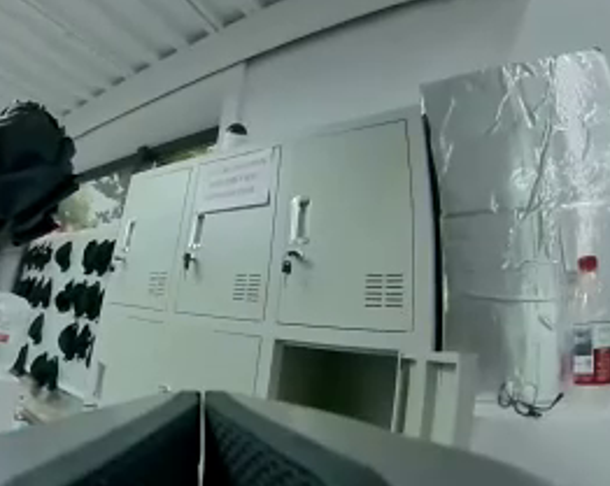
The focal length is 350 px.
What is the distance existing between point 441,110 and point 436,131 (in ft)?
0.18

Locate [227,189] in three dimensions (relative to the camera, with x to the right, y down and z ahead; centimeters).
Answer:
(-19.4, -13.6, 87.2)

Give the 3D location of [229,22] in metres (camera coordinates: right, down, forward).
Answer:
(-0.344, -1.170, 1.625)

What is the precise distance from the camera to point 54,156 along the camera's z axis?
19.0 centimetres

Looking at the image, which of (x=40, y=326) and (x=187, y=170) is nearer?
(x=187, y=170)

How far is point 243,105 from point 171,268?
3.355 ft

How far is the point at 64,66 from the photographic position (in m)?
1.77

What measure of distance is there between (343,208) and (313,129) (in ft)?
0.72

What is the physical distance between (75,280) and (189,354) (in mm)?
2141

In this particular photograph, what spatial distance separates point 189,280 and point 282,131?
0.85 metres

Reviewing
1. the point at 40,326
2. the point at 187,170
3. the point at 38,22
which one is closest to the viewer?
the point at 187,170

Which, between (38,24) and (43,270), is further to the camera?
(43,270)

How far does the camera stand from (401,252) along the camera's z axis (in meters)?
0.66

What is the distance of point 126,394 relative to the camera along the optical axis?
0.81m

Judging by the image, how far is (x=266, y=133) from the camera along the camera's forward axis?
148.0 cm

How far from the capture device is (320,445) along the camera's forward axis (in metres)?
0.08

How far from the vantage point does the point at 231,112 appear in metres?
1.58

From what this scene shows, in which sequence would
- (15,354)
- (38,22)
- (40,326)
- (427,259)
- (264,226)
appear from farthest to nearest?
(40,326), (15,354), (38,22), (264,226), (427,259)

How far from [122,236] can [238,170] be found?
0.46 metres

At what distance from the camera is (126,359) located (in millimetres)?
848

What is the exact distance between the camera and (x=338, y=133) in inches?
30.63

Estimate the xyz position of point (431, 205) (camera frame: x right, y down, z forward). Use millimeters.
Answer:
(235, -66, 661)
